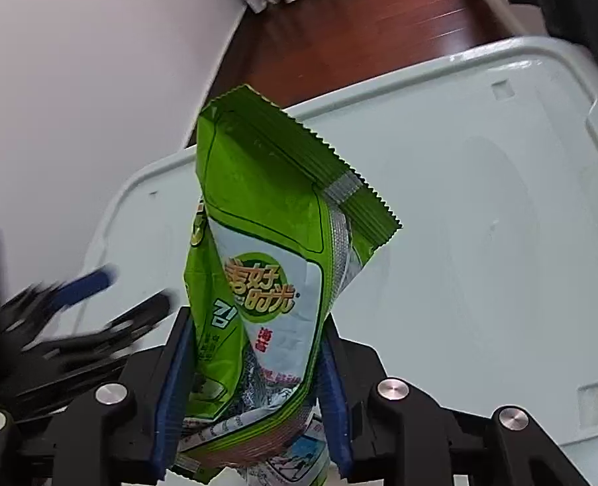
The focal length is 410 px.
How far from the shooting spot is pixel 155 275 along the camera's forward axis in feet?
1.397

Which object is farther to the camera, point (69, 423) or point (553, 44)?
point (553, 44)

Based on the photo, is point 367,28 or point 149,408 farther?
point 367,28

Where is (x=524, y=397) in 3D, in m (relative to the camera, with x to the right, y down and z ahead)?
(0.133, 0.091, 0.199)

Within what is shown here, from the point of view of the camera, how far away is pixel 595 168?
0.815ft

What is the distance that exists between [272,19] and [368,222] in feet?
6.279

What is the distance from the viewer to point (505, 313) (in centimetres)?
23.5

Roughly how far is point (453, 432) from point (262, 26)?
196.3cm

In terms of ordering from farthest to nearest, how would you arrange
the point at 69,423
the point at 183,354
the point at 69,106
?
the point at 69,106
the point at 183,354
the point at 69,423

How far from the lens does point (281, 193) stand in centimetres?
9.9

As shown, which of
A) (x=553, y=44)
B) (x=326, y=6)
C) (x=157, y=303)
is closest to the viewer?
(x=157, y=303)

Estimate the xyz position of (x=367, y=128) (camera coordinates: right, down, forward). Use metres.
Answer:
(0.071, -0.114, 0.397)

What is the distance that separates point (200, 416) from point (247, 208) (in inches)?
2.23

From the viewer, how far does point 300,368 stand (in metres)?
0.099

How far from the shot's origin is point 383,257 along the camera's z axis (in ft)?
1.003

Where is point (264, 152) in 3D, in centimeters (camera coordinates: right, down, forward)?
(-0.8, -2.2, 9.7)

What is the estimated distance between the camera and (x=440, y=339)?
0.248 m

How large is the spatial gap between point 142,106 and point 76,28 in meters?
0.292

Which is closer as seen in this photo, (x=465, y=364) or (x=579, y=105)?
(x=465, y=364)

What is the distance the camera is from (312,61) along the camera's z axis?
130.1 cm

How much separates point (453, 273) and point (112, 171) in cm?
84.3

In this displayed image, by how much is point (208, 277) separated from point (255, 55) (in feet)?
5.428

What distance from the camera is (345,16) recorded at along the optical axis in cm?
138.4
